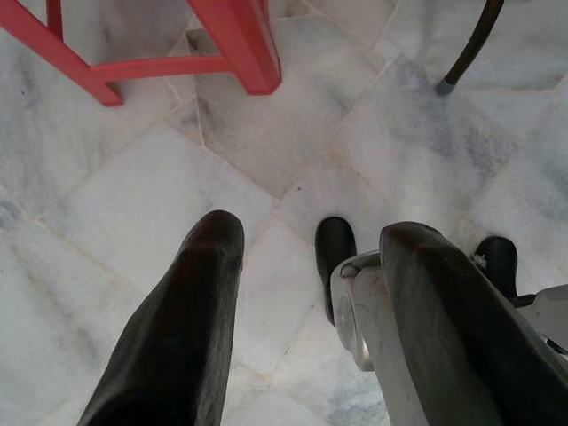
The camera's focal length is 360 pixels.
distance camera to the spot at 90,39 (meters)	0.637
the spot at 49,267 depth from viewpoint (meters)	0.664
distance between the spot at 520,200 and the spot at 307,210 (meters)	0.372
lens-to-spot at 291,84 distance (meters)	0.630
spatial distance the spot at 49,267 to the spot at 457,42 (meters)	0.834
